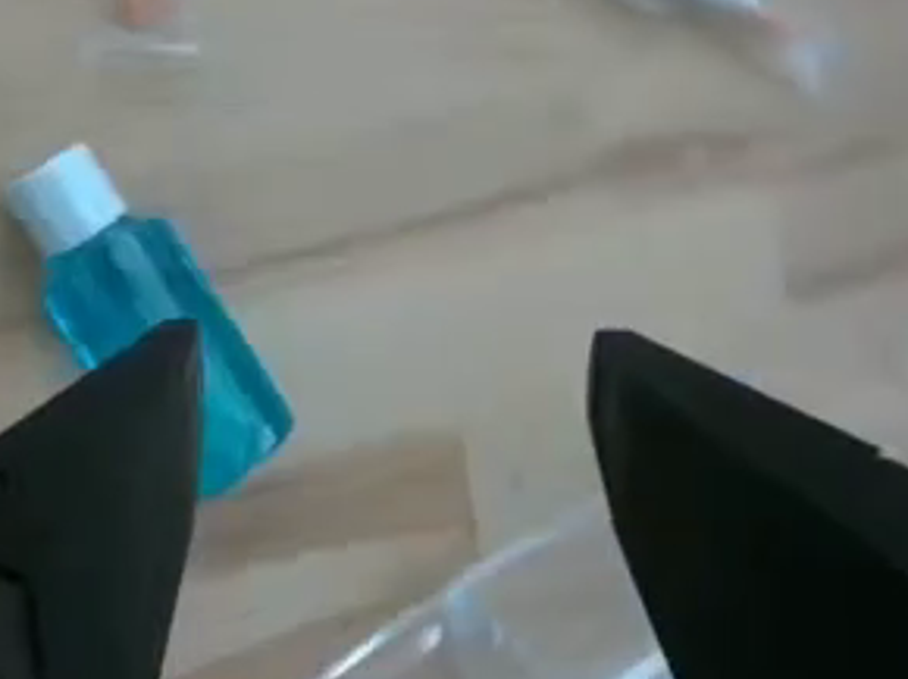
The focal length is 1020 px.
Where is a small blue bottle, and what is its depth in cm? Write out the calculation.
Location: (126, 280)
Edge pixels: (78, 363), (207, 280)
Size in pixels = sqrt((207 - 78)**2 + (363 - 280)**2) = 153 px
Actual size ~ 3.6 cm
Depth = focal length * actual size / size in pixels = 1020 * 3.6 / 153 = 24.0 cm
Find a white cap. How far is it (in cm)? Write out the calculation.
Location: (64, 198)
Edge pixels: (25, 228), (105, 174)
Size in pixels = sqrt((105 - 25)**2 + (228 - 174)**2) = 97 px
Actual size ~ 2.3 cm
Depth = focal length * actual size / size in pixels = 1020 * 2.3 / 97 = 24.2 cm
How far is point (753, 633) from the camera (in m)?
0.075
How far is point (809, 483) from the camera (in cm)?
7.1
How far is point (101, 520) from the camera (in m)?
0.071
